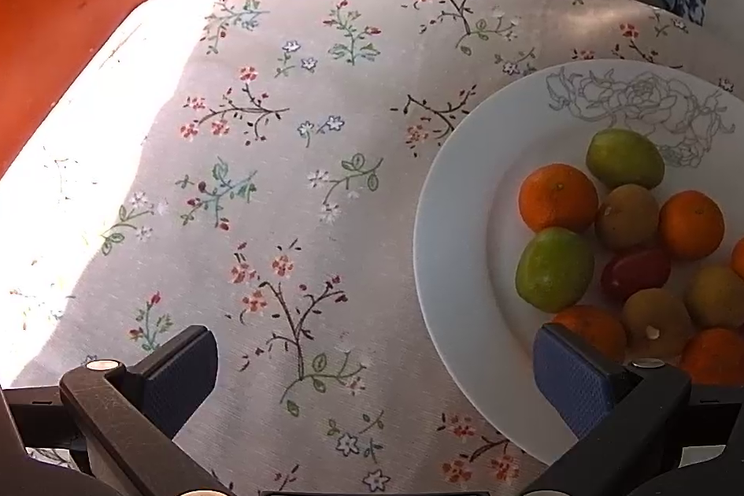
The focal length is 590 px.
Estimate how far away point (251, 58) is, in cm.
32.3
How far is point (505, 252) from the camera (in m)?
0.240
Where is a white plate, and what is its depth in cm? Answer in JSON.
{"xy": [719, 147], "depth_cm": 25.2}
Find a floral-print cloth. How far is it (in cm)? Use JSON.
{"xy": [228, 172], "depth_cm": 28.8}
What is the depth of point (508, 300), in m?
0.228
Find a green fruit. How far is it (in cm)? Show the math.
Position in the image: (557, 264)
Edge pixels: (536, 307), (573, 233)
Size in the image = √((573 - 536)² + (307 - 233)²) = 83 px
Physical size ≈ 3.1 cm
Depth = focal length · physical size / size in the image = 590 · 3.1 / 83 = 22.0 cm
